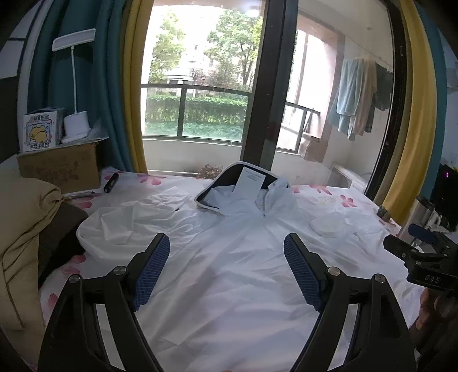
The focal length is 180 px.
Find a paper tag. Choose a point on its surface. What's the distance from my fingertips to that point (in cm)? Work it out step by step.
Where the fingertips would meet: at (226, 232), depth ≈ 13.1 cm
Paper tag: at (249, 183), depth ≈ 45.1 cm
Forward = object depth − fingertip depth = 45.1 − 13.1 = 32.0 cm
Right of the fingertips ≈ 5.9 cm
Down from the fingertips ≈ -4.4 cm
Distance = √(forward² + right² + down²) = √(32.0² + 5.9² + (-4.4)²) = 32.8 cm
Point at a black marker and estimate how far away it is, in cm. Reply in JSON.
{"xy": [111, 183], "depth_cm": 40.3}
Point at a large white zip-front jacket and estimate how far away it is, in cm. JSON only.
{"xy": [229, 257], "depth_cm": 28.4}
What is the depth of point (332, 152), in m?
1.996
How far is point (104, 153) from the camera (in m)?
0.457
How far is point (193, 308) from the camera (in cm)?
19.5
